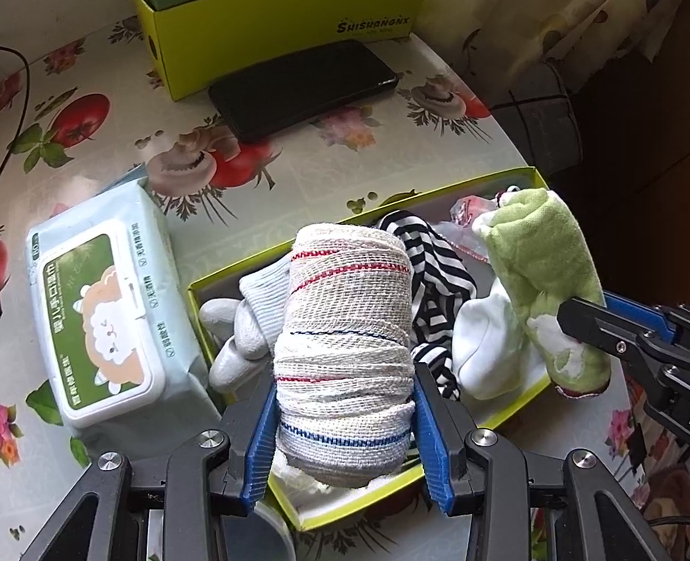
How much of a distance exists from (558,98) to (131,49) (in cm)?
74.3

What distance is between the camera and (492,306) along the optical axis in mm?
188

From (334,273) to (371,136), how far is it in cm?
20.9

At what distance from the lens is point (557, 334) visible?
5.96 inches

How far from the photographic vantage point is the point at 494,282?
8.41 inches

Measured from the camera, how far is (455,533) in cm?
19.6

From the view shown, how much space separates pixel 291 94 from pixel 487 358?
24.9 centimetres

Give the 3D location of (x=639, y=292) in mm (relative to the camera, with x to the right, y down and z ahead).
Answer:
(843, 31, 728)

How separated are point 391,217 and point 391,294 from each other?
0.121 metres

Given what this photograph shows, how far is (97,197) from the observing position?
0.158 metres

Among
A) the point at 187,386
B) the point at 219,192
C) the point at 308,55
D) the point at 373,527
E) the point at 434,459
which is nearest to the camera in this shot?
the point at 434,459

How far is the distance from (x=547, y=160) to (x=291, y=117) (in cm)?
54.7

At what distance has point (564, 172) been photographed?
0.758 metres

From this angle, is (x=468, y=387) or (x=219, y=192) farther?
(x=219, y=192)

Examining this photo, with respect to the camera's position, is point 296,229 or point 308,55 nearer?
point 296,229

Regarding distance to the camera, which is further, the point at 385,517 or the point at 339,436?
the point at 385,517

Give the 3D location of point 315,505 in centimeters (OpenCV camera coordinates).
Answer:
(-1.7, 13.3, 17.3)

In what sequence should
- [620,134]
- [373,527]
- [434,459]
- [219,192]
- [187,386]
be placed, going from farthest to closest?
[620,134], [219,192], [373,527], [187,386], [434,459]

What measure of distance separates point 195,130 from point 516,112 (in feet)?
1.803

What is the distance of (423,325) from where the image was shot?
0.214m

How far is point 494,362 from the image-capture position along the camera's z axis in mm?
183

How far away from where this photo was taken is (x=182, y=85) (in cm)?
23.8

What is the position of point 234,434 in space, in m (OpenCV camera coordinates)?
(-0.029, 0.040, 0.081)
